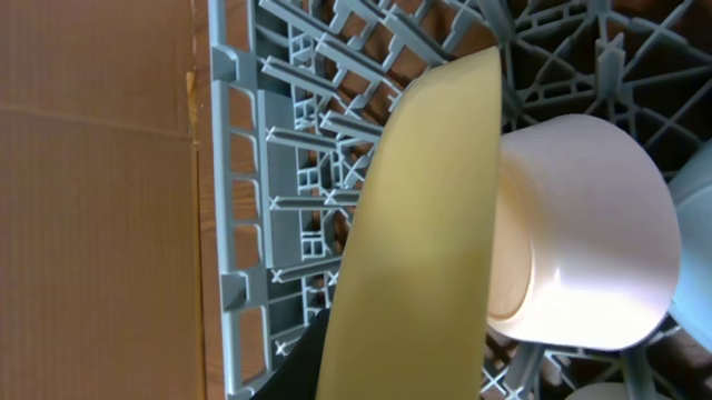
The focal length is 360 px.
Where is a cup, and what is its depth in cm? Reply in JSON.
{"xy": [586, 253], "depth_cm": 13.4}
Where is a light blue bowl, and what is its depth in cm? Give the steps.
Location: (691, 185)
Opposite edges: (690, 160), (690, 333)
Apparent span = 333 - 160 = 173 px
Actual span ~ 7.5 cm
Depth = focal length * actual span / apparent span = 360 * 7.5 / 173 = 15.6 cm
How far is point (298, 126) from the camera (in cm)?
35.3
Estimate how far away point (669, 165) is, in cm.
20.3
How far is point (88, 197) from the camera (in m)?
0.38
